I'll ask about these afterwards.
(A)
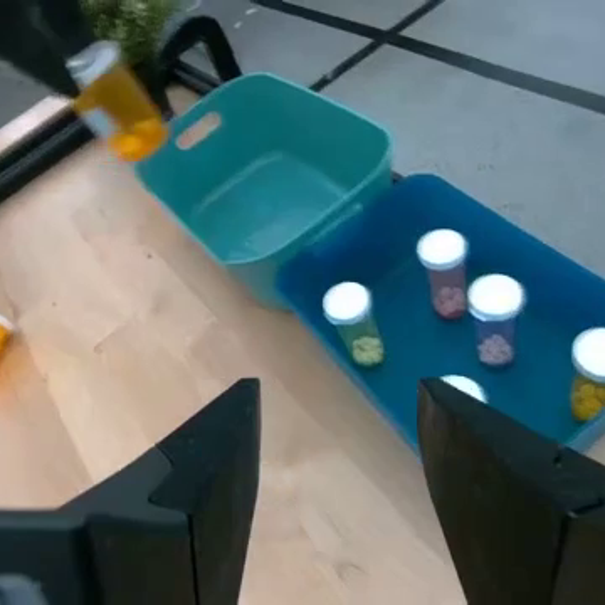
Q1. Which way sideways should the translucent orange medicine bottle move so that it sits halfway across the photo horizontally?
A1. Right

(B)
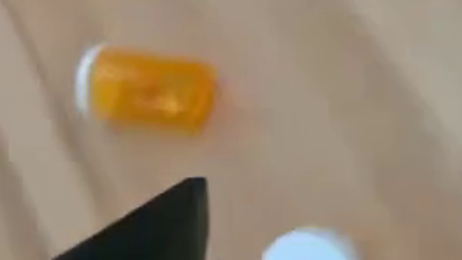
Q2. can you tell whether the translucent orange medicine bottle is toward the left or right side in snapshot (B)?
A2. Left

